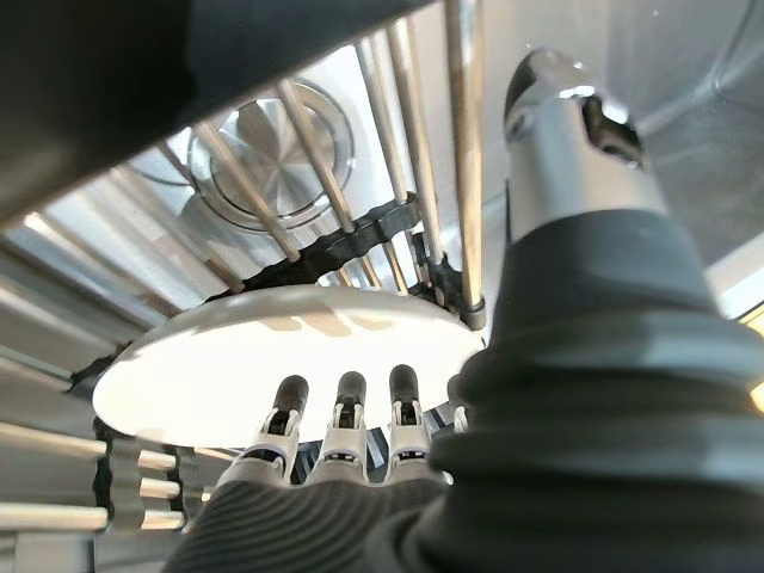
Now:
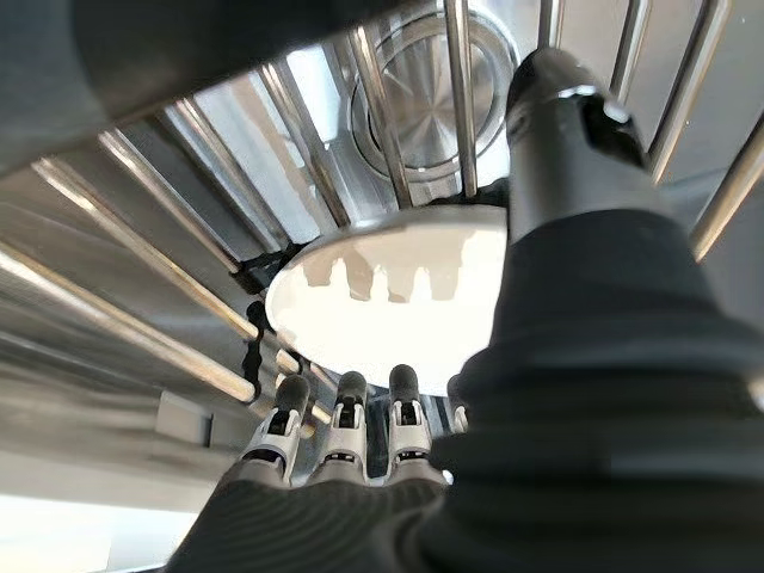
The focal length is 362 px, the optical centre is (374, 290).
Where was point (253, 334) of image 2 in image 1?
[100, 450]
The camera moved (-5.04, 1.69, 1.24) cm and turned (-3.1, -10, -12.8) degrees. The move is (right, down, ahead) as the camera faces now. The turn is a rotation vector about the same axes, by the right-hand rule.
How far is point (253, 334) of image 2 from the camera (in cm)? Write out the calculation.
Match in image 1: (100, 450)
Lens distortion: small
Corrected for the turn = (100, 450) rotated by (3.1, 10, 12.8) degrees = (170, 362)
Parallax in x = 170 - 253 = -83 px
Pixels from centre = 170 - 374 = -204 px
Depth = (focal length * move right - pixels from centre * move ahead) / parallax = (362 * (-5.04) - (-204) * 1.24) / (-83) = (-1824.48 - (-252.96)) / (-83) = -1571.52 / (-83) = 18.9 cm
